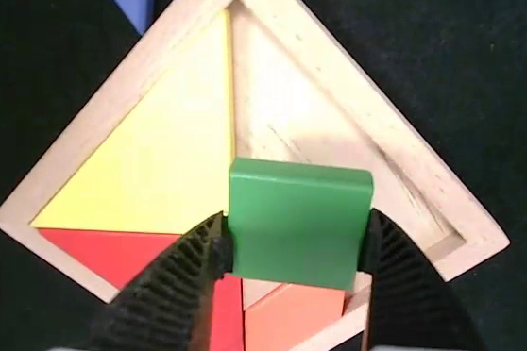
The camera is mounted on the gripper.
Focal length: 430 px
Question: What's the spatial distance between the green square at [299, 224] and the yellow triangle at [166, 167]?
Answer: ~5.0 cm.

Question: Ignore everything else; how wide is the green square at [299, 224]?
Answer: ~3.7 cm.

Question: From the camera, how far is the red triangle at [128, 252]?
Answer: ~15.3 cm.

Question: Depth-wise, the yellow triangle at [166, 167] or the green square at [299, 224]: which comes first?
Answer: The green square.

